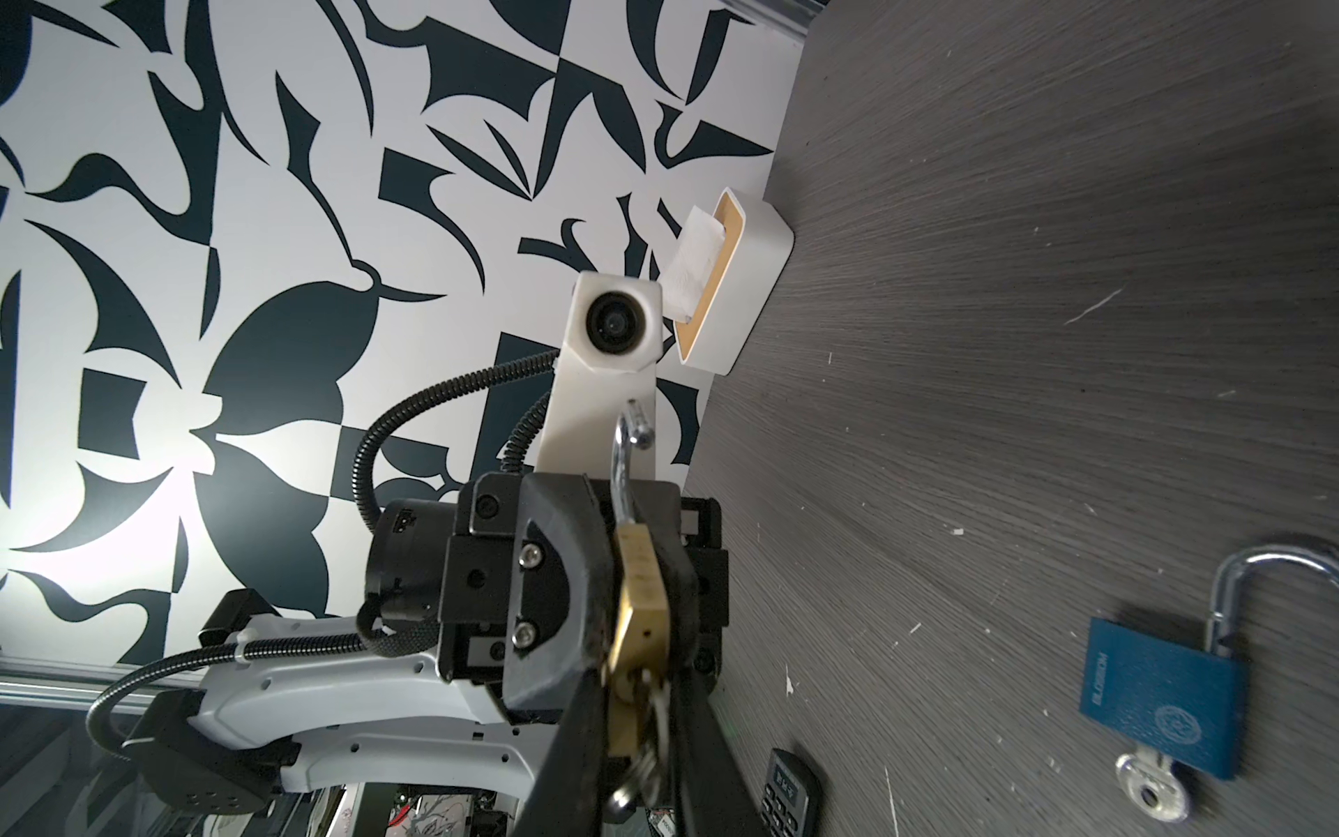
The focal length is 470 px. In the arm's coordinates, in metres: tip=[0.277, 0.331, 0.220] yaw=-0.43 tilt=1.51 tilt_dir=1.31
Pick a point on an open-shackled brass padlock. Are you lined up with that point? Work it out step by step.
Open-shackled brass padlock: pixel (637, 600)
Where the gripper would land if lowered vertically: (1284, 805)
Gap right in the image ≈ 0.024 m (as if seen from straight overhead; perspective puts the point's pixel left of the landing spot)
Gap up in the image ≈ 0.003 m
Image right, in the arm's axes = (cos(yaw), sin(yaw)) = (cos(-0.43), sin(-0.43)) = (0.909, -0.417)
Image up, in the arm's axes = (-sin(yaw), cos(yaw)) = (0.417, 0.909)
Move = gap right × image right + gap up × image up = 0.024 × (0.909, -0.417) + 0.003 × (0.417, 0.909) = (0.023, -0.007) m
New position = tip + move = (0.277, 0.331) + (0.023, -0.007) = (0.300, 0.324) m
Distance to move = √(0.023² + (-0.007)²) = 0.024 m
Lined up (within 0.02 m)? 0.024 ≥ 0.02, so no
